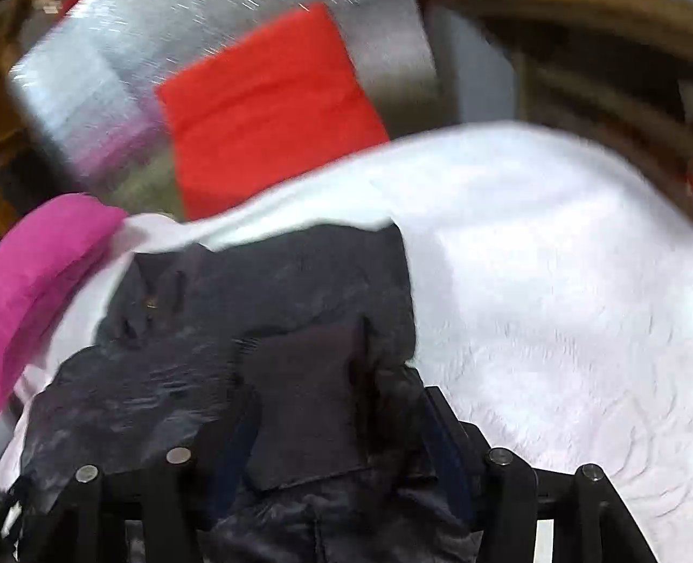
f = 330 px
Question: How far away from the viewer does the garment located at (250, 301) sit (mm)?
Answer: Close to 279 millimetres.

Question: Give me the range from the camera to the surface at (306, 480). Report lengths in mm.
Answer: 162 millimetres from the camera.

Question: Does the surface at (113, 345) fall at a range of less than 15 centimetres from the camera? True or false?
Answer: false

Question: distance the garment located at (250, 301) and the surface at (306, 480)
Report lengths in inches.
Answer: Roughly 6.4 inches.

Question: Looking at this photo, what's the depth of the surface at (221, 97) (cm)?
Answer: Looks like 55.5 centimetres.

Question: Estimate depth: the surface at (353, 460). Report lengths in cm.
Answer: 16.2 centimetres, roughly.

